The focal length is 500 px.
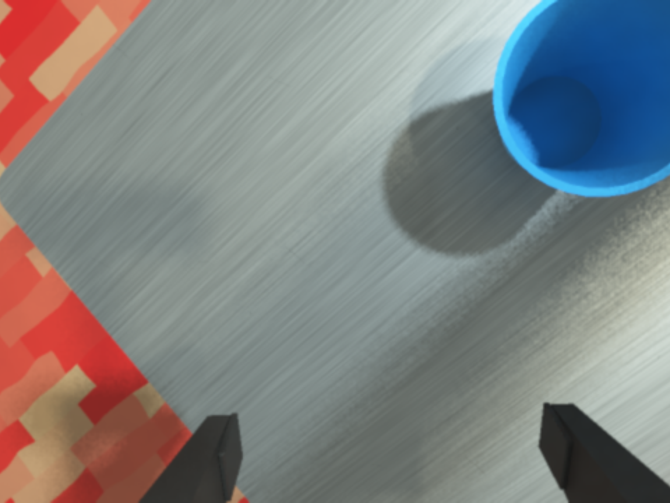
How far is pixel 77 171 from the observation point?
0.320m

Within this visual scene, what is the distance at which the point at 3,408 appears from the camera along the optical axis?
13.96 inches

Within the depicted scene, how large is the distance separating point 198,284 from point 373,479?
0.159 meters

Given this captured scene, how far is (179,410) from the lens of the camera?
1.061 feet

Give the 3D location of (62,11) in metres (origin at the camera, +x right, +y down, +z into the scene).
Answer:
(-0.165, -0.145, 0.310)

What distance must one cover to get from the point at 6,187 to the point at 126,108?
0.101 metres

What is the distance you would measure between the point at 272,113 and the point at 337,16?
0.064 meters

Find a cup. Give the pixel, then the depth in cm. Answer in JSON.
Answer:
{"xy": [607, 91], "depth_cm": 23.1}

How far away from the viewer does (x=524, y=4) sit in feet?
0.823

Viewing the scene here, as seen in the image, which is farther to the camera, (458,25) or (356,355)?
(356,355)

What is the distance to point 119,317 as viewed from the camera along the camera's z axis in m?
0.325

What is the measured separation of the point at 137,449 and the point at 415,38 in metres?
0.308

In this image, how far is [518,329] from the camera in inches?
10.63

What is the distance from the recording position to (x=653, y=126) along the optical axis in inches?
7.63

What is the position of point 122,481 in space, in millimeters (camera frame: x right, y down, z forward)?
(-142, 154, 340)

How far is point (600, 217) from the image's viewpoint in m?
0.254
